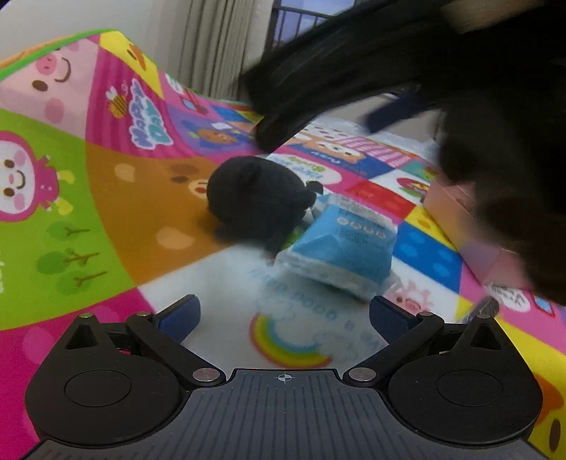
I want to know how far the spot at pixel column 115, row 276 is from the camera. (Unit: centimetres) Roughly 15.4 cm
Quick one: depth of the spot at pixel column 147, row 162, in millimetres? Roughly 297 mm
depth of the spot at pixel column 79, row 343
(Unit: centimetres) Roughly 6.7 cm
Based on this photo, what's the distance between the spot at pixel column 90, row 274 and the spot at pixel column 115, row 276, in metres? Roughly 0.019 m
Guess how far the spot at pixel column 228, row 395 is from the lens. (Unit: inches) Roughly 2.1 in
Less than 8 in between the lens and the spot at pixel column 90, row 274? Yes
